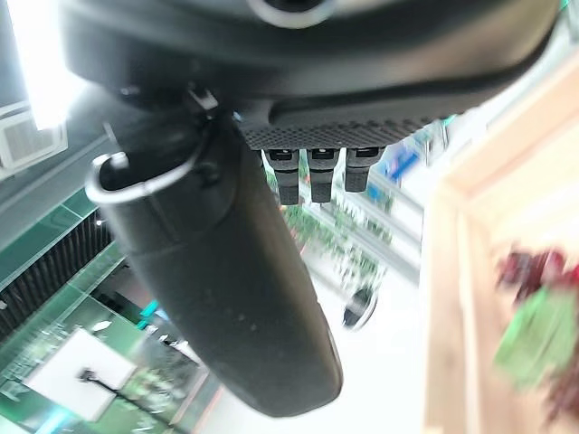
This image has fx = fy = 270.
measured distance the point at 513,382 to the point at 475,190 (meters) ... 0.28
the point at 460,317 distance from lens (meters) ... 0.33
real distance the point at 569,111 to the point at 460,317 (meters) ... 0.30
